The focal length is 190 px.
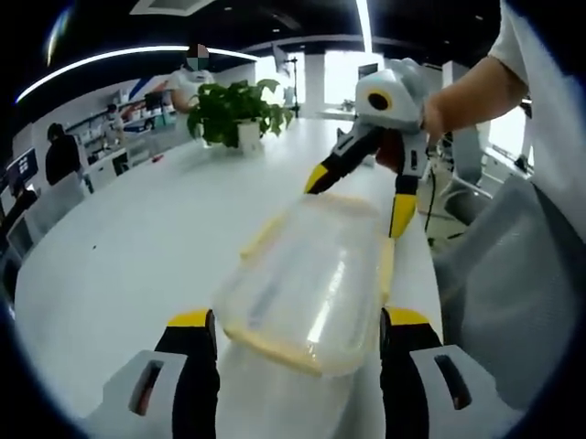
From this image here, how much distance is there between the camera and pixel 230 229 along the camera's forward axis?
0.958 feet

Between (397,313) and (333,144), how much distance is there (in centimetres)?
76.6

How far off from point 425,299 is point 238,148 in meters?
0.66

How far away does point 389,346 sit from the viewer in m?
0.07

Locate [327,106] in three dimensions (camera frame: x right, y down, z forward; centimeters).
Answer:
(81.5, -316.5, 470.7)

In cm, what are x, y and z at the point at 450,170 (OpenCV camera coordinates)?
(287.6, -94.2, 275.7)

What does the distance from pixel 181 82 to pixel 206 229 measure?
143.5 cm

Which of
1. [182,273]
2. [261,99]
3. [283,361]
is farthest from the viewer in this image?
[261,99]

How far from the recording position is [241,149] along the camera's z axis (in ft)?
2.00

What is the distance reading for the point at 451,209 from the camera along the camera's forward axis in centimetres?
87.6

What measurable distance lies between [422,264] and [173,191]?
0.55 meters

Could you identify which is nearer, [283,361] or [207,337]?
[207,337]

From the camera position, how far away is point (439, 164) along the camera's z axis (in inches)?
110.99

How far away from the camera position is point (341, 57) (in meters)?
3.79

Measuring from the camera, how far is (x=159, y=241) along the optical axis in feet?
0.86

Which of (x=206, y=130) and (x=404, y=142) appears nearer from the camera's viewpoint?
(x=404, y=142)

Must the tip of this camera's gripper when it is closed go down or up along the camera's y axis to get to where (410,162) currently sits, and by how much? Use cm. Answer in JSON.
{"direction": "up", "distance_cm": 11.0}

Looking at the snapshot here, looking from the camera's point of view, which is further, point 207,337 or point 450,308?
point 450,308

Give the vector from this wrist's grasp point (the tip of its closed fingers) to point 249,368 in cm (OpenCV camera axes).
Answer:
(-4.0, 8.0, 0.6)

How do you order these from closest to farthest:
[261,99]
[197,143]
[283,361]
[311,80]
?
[283,361] < [261,99] < [197,143] < [311,80]

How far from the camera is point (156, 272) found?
0.21 m

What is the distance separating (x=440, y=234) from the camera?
137.2 centimetres

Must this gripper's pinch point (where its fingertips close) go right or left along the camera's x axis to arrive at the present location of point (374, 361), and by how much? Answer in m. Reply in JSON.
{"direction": "right", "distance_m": 0.071}

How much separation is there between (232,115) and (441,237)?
173.5 cm

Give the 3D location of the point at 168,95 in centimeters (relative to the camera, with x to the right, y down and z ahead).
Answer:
(-255.4, -247.1, 260.4)

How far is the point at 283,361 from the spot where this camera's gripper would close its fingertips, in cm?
7.1

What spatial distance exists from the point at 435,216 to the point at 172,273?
6.815ft
